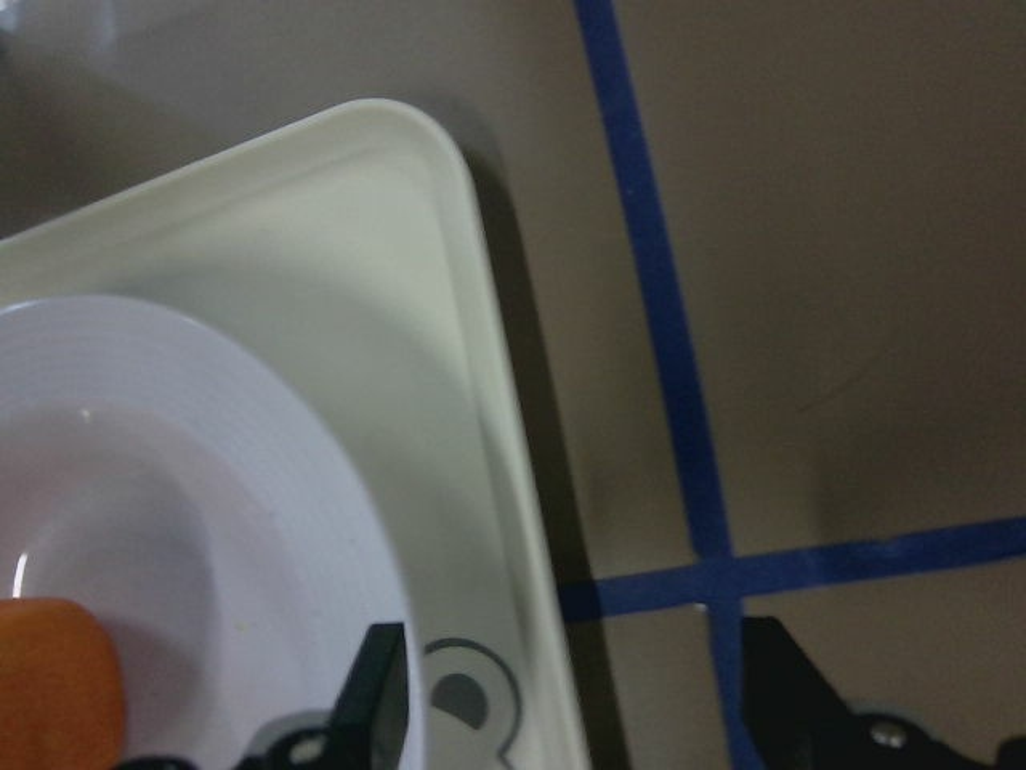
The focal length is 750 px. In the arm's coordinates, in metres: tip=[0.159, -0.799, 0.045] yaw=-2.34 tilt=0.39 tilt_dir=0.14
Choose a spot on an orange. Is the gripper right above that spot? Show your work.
Orange: pixel (61, 697)
Spot straight below the gripper: (609, 618)
Gap right in the picture ≈ -0.157 m
Gap up in the picture ≈ -0.023 m
Picture right, in the arm's axes = (cos(yaw), sin(yaw)) = (cos(-2.34), sin(-2.34)) = (-0.696, -0.718)
Picture up, in the arm's axes = (-sin(yaw), cos(yaw)) = (0.718, -0.696)
Move = gap right * picture right + gap up * picture up = -0.157 * (-0.696, -0.718) + (-0.023) * (0.718, -0.696) = (0.093, 0.129) m
New position = tip + move = (0.159, -0.799) + (0.093, 0.129) = (0.252, -0.670) m
Length of the move = sqrt(0.093^2 + 0.129^2) = 0.159 m
Lined up (within 0.02 m)? 0.159 >= 0.02, so no
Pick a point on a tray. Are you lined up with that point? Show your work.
Tray: pixel (323, 241)
Spot straight below the gripper: (609, 618)
Gap right in the picture ≈ -0.083 m
Gap up in the picture ≈ 0.112 m
Picture right, in the arm's axes = (cos(yaw), sin(yaw)) = (cos(-2.34), sin(-2.34)) = (-0.696, -0.718)
Picture up, in the arm's axes = (-sin(yaw), cos(yaw)) = (0.718, -0.696)
Move = gap right * picture right + gap up * picture up = -0.083 * (-0.696, -0.718) + 0.112 * (0.718, -0.696) = (0.138, -0.018) m
New position = tip + move = (0.159, -0.799) + (0.138, -0.018) = (0.297, -0.817) m
Length of the move = sqrt(0.138^2 + (-0.018)^2) = 0.139 m
Lined up (within 0.02 m)? 0.139 >= 0.02, so no
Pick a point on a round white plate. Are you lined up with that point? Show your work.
Round white plate: pixel (180, 498)
Spot straight below the gripper: (609, 618)
Gap right in the picture ≈ -0.130 m
Gap up in the picture ≈ 0.034 m
Picture right, in the arm's axes = (cos(yaw), sin(yaw)) = (cos(-2.34), sin(-2.34)) = (-0.696, -0.718)
Picture up, in the arm's axes = (-sin(yaw), cos(yaw)) = (0.718, -0.696)
Move = gap right * picture right + gap up * picture up = -0.130 * (-0.696, -0.718) + 0.034 * (0.718, -0.696) = (0.115, 0.070) m
New position = tip + move = (0.159, -0.799) + (0.115, 0.070) = (0.274, -0.729) m
Length of the move = sqrt(0.115^2 + 0.070^2) = 0.135 m
Lined up (within 0.02 m)? 0.135 >= 0.02, so no
